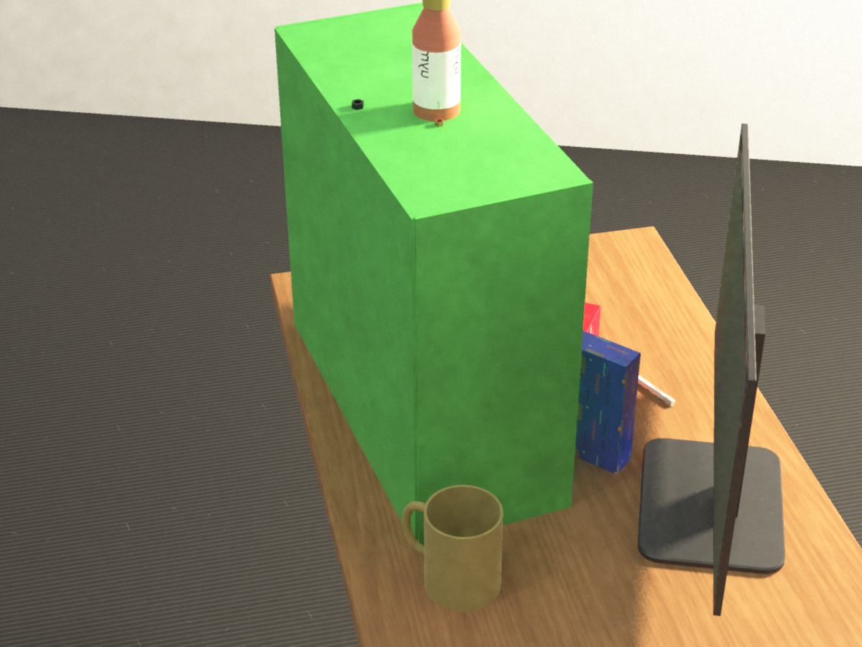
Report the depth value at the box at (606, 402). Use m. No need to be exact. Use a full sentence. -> In this image, the depth of the box at (606, 402) is roughly 1.9 metres.
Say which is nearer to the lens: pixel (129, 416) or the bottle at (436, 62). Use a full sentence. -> Of pixel (129, 416) and the bottle at (436, 62), the one in front from the camera's view is the bottle at (436, 62).
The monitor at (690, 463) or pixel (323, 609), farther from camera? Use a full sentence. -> Between the monitor at (690, 463) and pixel (323, 609), the object deeper in the scene is pixel (323, 609).
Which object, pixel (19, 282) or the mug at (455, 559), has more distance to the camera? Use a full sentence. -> Comparing pixel (19, 282) with the mug at (455, 559), the object at greater depth is pixel (19, 282).
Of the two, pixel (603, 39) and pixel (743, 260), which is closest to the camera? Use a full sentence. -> Depth-wise, of pixel (603, 39) and pixel (743, 260), the nearer is pixel (743, 260).
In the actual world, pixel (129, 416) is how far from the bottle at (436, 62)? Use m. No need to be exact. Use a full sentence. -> The real-world distance between pixel (129, 416) and the bottle at (436, 62) is approximately 1.9 metres.
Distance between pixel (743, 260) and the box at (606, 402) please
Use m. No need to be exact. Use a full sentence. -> Pixel (743, 260) and the box at (606, 402) are 0.3 metres apart.
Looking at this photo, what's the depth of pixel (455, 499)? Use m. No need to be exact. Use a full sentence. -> Pixel (455, 499) lies at roughly 1.7 metres from the camera.
